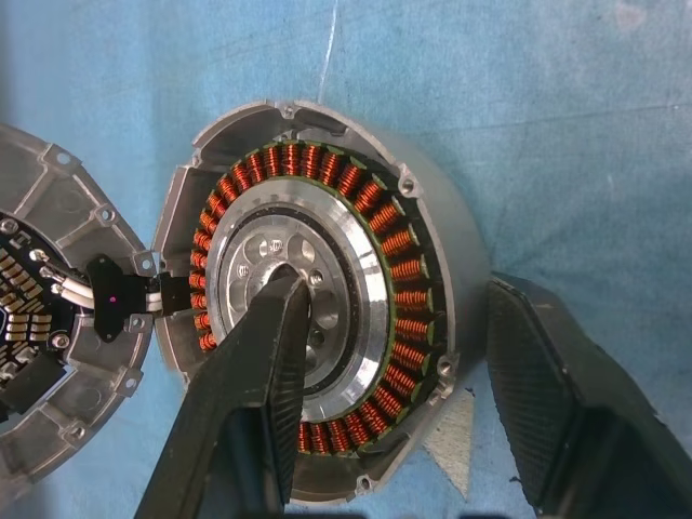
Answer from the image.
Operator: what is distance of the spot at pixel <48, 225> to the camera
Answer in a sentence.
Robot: The range from the camera to the spot at pixel <48, 225> is 10.2 cm.
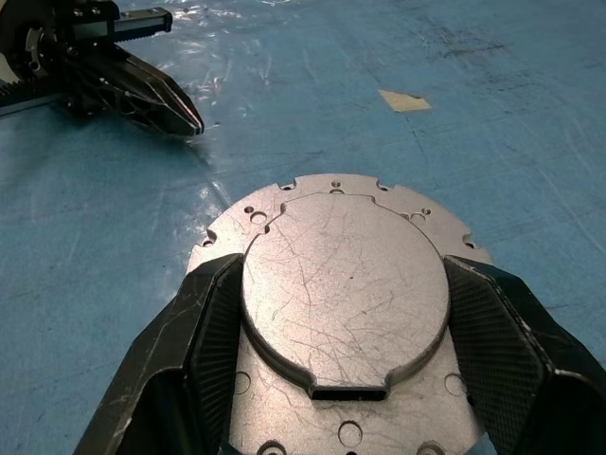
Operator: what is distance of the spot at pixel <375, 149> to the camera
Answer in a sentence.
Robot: The range from the camera to the spot at pixel <375, 149> is 21.0 cm.
